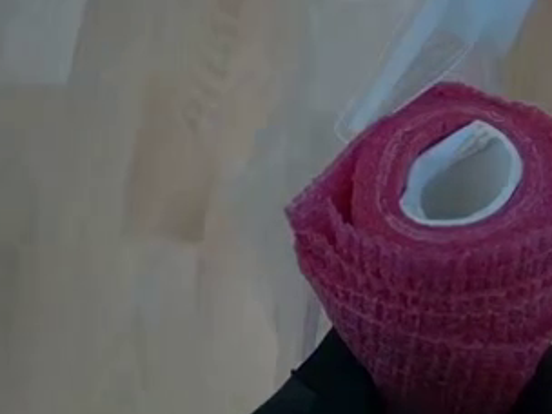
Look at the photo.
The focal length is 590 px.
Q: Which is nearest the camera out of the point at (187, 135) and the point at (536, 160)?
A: The point at (536, 160), it seems.
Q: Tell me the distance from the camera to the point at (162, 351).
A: Estimated at 26.8 centimetres.
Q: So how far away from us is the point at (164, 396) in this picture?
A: The depth is 26.3 centimetres.
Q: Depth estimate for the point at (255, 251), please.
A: Roughly 26.9 centimetres from the viewpoint.
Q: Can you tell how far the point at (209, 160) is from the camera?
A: 28.7 centimetres or so.
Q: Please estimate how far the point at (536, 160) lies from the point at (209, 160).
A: I'd say 22.4 centimetres.
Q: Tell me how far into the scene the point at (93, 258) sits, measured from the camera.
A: Somewhere near 28.9 centimetres.
